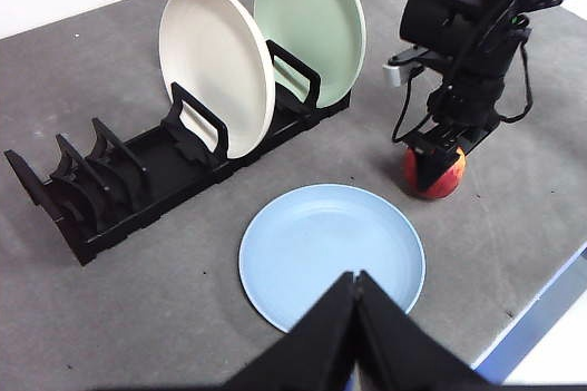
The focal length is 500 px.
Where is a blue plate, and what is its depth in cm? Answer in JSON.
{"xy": [318, 232], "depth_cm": 58.2}
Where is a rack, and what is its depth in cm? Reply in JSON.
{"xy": [105, 195], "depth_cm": 54.9}
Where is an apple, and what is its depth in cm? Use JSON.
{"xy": [451, 176], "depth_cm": 60.2}
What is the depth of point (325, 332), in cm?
9.6
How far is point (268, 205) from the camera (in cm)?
57.7
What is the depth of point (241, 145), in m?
0.608
